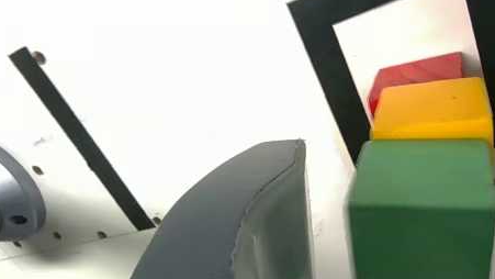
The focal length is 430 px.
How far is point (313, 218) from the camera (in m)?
0.29
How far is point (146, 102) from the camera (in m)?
0.27
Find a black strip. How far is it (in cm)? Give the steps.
Position in the image: (22, 57)
Edge pixels: (17, 51), (147, 229)
Span in pixels = sqrt((147 - 17)^2 + (229 - 51)^2) = 220 px
True span ≈ 15.0 cm
Depth = focal length * true span / span in pixels = 430 * 15.0 / 220 = 29.3 cm
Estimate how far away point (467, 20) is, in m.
0.20
